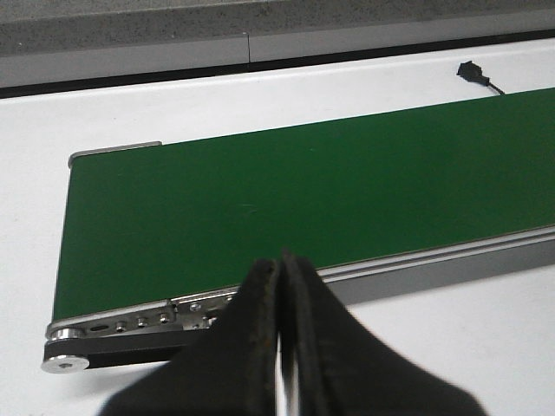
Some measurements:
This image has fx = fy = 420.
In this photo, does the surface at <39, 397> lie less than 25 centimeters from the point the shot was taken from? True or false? False
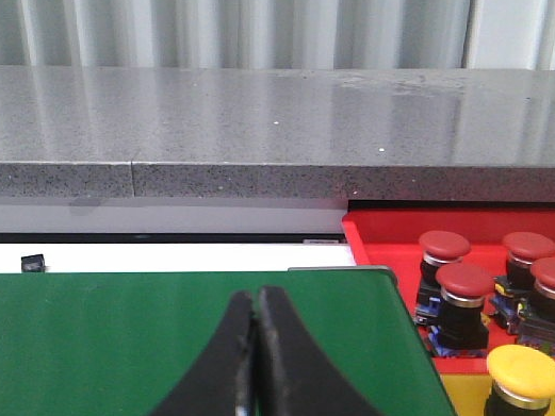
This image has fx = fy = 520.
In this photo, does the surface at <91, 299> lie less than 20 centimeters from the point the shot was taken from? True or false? False
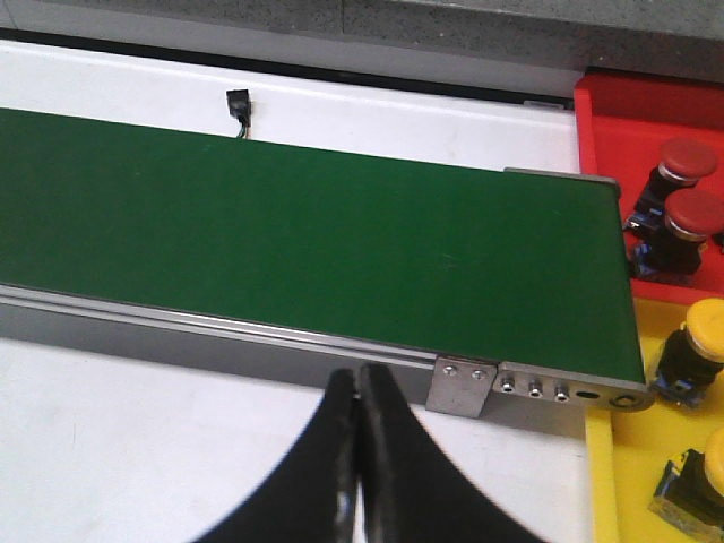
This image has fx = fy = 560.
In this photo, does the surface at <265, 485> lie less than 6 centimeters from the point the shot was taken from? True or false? False
